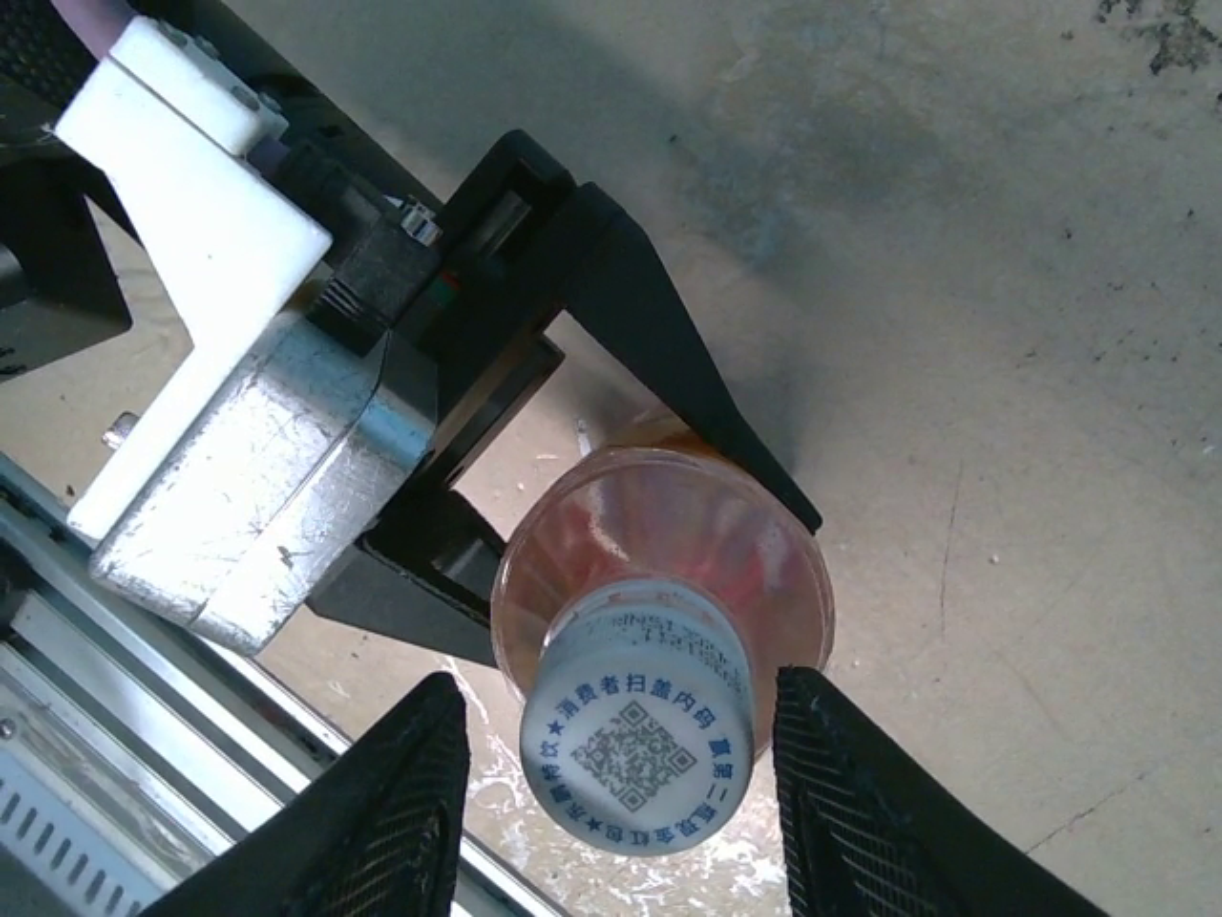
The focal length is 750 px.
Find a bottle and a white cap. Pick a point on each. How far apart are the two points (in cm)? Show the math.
Bottle: pixel (659, 587), depth ≈ 10.4 cm
White cap: pixel (638, 746), depth ≈ 9.2 cm
Difference across the image ≈ 1.8 cm
Depth difference = 10.4 − 9.2 = 1.2 cm
Straight-line distance = √(difference across the image² + depth difference²) = √(1.8² + 1.2²) = 2.2 cm
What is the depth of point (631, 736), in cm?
9.2
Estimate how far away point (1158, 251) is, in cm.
24.4
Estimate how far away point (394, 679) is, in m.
0.30
